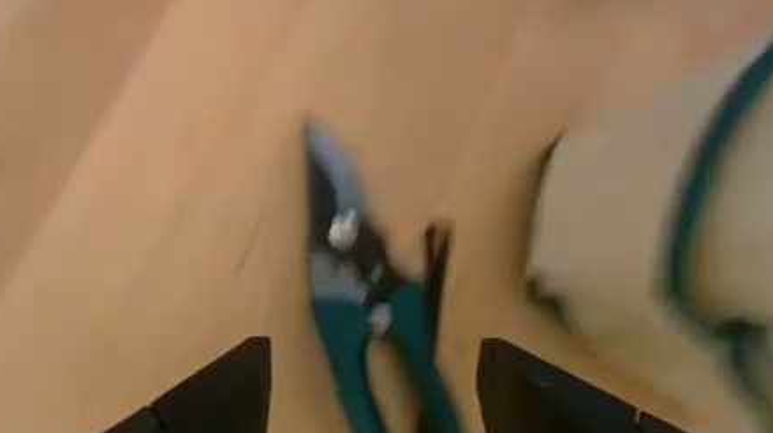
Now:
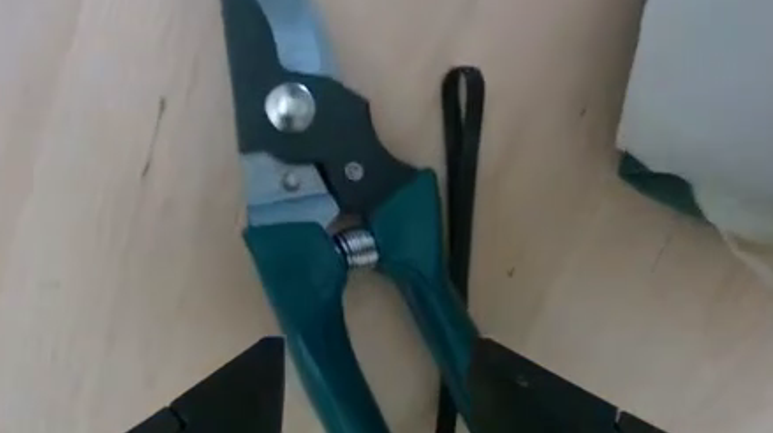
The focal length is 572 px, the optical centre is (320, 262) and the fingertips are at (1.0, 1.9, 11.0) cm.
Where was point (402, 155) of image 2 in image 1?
[402, 273]
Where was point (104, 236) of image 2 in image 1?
[204, 306]
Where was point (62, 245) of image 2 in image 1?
[174, 309]
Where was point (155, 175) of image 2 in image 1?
[245, 269]
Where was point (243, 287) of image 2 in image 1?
[299, 351]
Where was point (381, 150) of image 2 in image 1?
[390, 267]
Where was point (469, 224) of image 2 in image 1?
[437, 322]
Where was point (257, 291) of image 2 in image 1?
[314, 344]
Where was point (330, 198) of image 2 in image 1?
[364, 286]
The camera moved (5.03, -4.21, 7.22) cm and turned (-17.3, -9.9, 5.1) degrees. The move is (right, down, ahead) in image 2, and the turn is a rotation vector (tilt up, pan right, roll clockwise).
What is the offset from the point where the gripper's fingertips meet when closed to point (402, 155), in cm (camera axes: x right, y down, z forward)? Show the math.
In image 1: (402, 273)
Lens distortion: small
With the camera's turn undone = (402, 273) rotated by (17.3, 9.9, -5.1) degrees = (506, 79)
Disparity in x = 506 − 402 = 104 px
Pixels from centre = 506 − 320 = 186 px
Depth = (focal length × move right − pixels from centre × move ahead) ÷ disparity = (572 × 5.03 − 186 × 7.22) ÷ 104 = (2877.16 − 1342.92) ÷ 104 = 1534.24 ÷ 104 = 14.8 cm
Right of the camera = (x − centre x) × depth ÷ focal length = (402 − 320) × 14.8 ÷ 572 = 2.1 cm
Down from the camera = (y − centre y) × depth ÷ focal length = (155 − 262) × 14.8 ÷ 572 = -2.8 cm
Offset = (right, down, depth) − fingertips = (2.1, -2.8, 14.8) − (1.0, 1.9, 11.0) = (1.1, -4.7, 3.8) cm
Between the fingers? no
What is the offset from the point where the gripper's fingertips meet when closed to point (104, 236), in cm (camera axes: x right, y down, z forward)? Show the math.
In image 1: (204, 306)
Lens distortion: small
With the camera's turn undone = (204, 306) rotated by (17.3, 9.9, -5.1) degrees = (300, 137)
Disparity in x = 300 − 104 = 196 px
Pixels from centre = 300 − 320 = -20 px
Depth = (focal length × move right − pixels from centre × move ahead) ÷ disparity = (572 × 5.03 − (-20) × 7.22) ÷ 196 = (2877.16 − (-144.4)) ÷ 196 = 3021.56 ÷ 196 = 15.4 cm
Right of the camera = (x − centre x) × depth ÷ focal length = (104 − 320) × 15.4 ÷ 572 = -5.8 cm
Down from the camera = (y − centre y) × depth ÷ focal length = (236 − 262) × 15.4 ÷ 572 = -0.7 cm
Offset = (right, down, depth) − fingertips = (-5.8, -0.7, 15.4) − (1.0, 1.9, 11.0) = (-6.8, -2.6, 4.4) cm
Between the fingers? no
